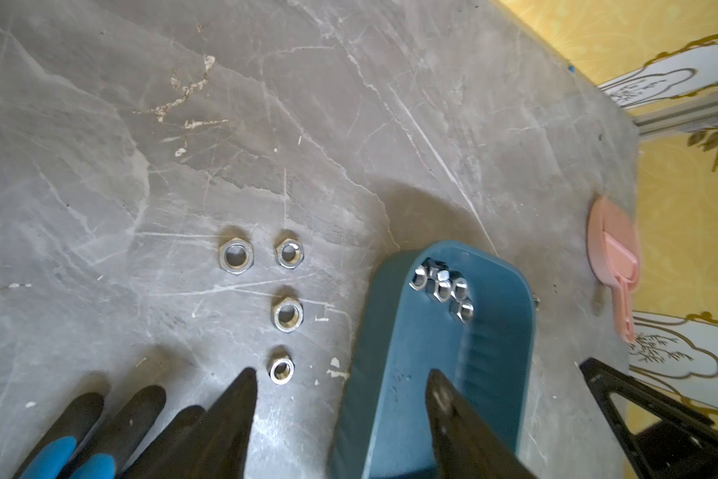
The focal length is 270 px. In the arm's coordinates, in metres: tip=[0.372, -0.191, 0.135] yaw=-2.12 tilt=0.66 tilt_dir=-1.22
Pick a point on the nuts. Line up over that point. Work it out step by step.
Nuts: at (276, 316)
Going straight down, the gripper lands at: (265, 305)
Gap right in the picture ≈ 0.006 m
Gap up in the picture ≈ -0.006 m
Picture right, in the arm's axes = (cos(yaw), sin(yaw)) = (cos(-2.12), sin(-2.12)) = (-0.522, -0.853)
Picture up, in the arm's axes = (-sin(yaw), cos(yaw)) = (0.853, -0.522)
Move = gap right × picture right + gap up × picture up = 0.006 × (-0.522, -0.853) + (-0.006) × (0.853, -0.522) = (-0.008, -0.002) m
Goal = tip + move = (0.372, -0.191) + (-0.008, -0.002) = (0.364, -0.193) m
Length of the move = √((-0.008)² + (-0.002)²) = 0.008 m
Lined up already (within 0.02 m)? 0.008 < 0.02, so yes
